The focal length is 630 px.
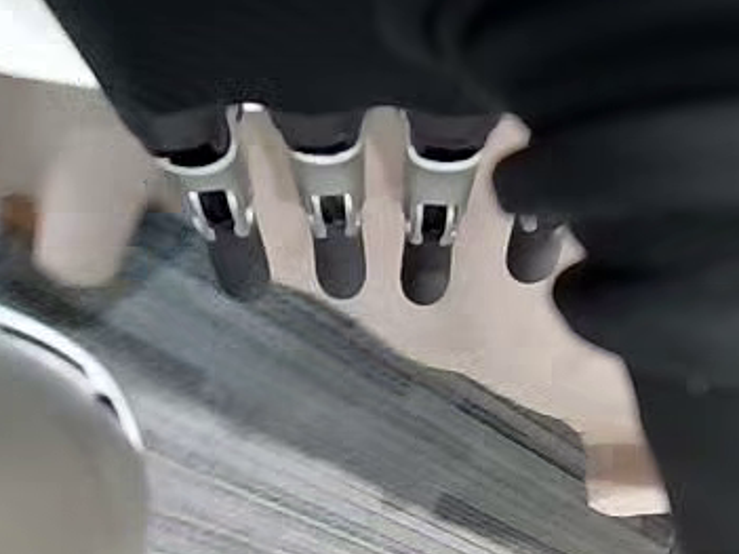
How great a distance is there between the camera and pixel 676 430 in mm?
68

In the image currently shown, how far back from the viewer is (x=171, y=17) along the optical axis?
0.08 m

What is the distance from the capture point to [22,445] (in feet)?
0.50

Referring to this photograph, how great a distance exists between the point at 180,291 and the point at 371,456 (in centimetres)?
26.2

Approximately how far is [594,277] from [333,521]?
24.65 inches

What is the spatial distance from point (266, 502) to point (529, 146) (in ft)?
1.96

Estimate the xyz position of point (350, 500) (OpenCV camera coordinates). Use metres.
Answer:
(-0.020, 0.234, 0.648)

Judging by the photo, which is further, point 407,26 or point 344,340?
point 344,340

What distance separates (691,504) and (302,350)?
0.57 m

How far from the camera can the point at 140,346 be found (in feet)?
1.84

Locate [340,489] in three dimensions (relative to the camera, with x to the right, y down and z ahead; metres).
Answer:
(-0.031, 0.221, 0.643)

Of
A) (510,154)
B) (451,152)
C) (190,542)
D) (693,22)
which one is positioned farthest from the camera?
(190,542)

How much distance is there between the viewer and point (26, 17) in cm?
16.8

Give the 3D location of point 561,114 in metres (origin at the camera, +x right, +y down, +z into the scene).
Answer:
(0.018, -0.015, 0.063)

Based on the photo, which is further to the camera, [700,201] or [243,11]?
[243,11]

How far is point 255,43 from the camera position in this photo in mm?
80

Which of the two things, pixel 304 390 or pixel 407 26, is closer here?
pixel 407 26

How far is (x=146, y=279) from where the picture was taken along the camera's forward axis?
22.33 inches

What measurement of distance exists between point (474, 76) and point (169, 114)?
0.05m

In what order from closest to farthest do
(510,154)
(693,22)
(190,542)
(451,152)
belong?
(693,22) < (510,154) < (451,152) < (190,542)

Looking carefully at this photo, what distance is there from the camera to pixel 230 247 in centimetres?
15.2

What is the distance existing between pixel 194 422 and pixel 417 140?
50.0cm

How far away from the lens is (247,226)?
0.15 metres
